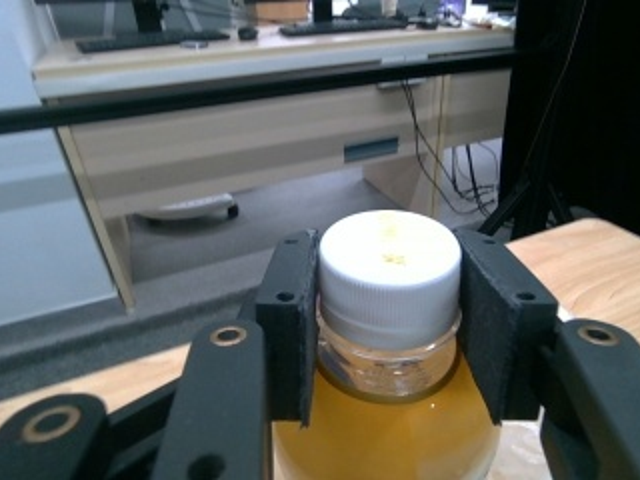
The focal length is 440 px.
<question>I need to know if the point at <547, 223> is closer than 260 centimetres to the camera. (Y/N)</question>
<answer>Y</answer>
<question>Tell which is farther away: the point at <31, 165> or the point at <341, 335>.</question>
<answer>The point at <31, 165></answer>
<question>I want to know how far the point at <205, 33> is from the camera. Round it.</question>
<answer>142 centimetres</answer>
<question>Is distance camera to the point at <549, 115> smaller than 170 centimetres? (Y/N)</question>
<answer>Y</answer>
